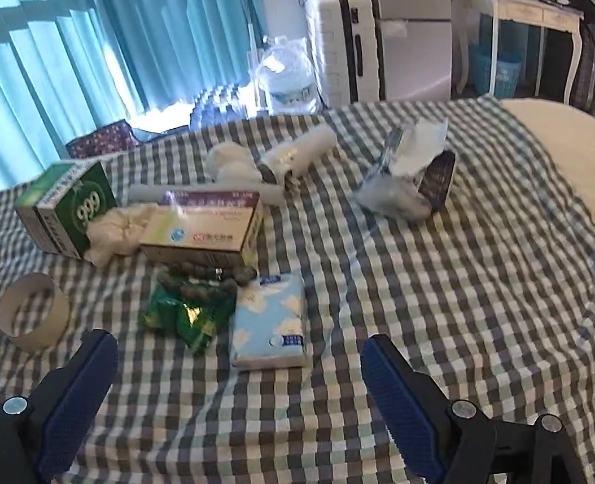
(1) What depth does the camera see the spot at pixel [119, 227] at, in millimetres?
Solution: It's 313 mm away.
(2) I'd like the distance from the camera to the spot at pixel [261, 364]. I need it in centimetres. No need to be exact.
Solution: The depth is 23 cm.
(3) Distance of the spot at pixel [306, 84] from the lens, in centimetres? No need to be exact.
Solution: Somewhere near 152 cm.
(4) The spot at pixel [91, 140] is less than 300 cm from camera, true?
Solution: Yes.
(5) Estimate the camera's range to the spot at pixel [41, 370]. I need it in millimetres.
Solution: I'd say 233 mm.
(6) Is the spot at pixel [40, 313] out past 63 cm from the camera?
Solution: No.
